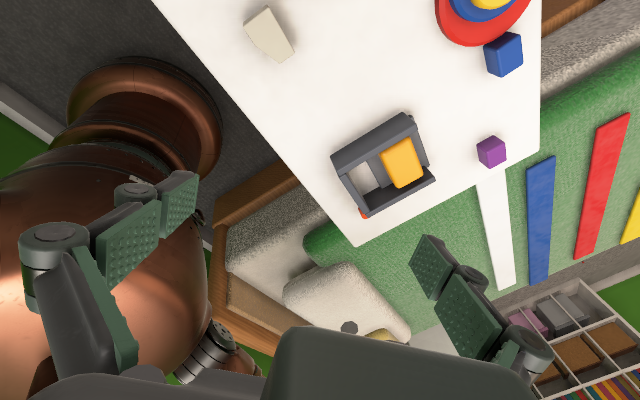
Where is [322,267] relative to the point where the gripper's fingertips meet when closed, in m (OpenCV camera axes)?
(0.015, 0.250, 0.918)

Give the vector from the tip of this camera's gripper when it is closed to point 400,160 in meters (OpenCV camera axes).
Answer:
(0.137, -0.079, 0.286)

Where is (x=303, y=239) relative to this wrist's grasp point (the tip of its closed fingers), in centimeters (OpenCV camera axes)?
(-5.7, 13.6, 88.3)

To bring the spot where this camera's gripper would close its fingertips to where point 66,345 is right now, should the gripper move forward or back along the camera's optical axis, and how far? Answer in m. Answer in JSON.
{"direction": "back", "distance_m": 0.106}

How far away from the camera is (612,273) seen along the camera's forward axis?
331.2 cm

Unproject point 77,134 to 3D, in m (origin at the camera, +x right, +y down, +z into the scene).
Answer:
(-0.636, -0.172, 0.730)

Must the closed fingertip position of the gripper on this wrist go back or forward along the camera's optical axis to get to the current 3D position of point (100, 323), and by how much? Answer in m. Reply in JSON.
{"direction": "back", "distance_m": 0.107}

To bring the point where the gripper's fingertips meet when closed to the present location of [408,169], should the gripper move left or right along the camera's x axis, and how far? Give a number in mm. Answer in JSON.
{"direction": "right", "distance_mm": 156}

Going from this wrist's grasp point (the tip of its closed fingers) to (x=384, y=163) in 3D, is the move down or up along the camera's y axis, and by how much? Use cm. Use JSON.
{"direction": "up", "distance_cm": 7.4}

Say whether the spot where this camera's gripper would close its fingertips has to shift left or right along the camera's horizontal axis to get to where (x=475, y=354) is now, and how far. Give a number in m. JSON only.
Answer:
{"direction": "right", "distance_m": 0.069}

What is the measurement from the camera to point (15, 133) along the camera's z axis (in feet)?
3.26

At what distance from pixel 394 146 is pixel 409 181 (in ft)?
0.27

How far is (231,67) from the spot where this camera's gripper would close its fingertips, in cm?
28.8

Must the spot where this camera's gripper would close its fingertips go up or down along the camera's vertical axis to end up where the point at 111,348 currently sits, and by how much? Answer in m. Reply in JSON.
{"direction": "down", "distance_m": 0.019}

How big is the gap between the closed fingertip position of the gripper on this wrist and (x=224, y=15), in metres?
0.30

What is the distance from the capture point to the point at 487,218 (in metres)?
1.05

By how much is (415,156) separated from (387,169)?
49 mm

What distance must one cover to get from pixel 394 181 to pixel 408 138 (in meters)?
0.08

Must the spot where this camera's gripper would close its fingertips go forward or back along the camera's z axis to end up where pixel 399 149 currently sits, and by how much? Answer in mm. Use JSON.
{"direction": "forward", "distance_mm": 271}

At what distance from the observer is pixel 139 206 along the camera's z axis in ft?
0.37
